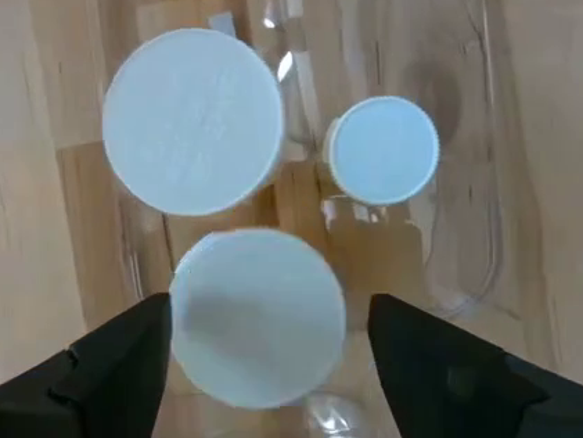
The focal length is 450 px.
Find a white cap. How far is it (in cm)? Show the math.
Pixel: (194, 108)
Edges: (193, 29), (193, 215)
Span in the image = 215 - 29 = 186 px
Real span: about 4.2 cm
Distance = focal length * real span / span in the image = 450 * 4.2 / 186 = 10.2 cm
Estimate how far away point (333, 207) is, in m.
0.17
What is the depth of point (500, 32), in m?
0.16
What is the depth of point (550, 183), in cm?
16.3
